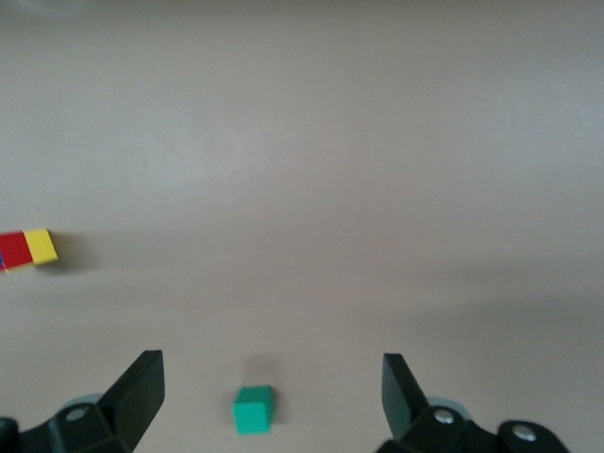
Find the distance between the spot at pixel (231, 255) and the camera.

0.570 metres

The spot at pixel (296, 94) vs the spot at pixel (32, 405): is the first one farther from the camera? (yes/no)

No

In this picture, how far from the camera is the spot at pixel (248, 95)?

0.543 metres

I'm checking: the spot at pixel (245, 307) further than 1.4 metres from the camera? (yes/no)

No

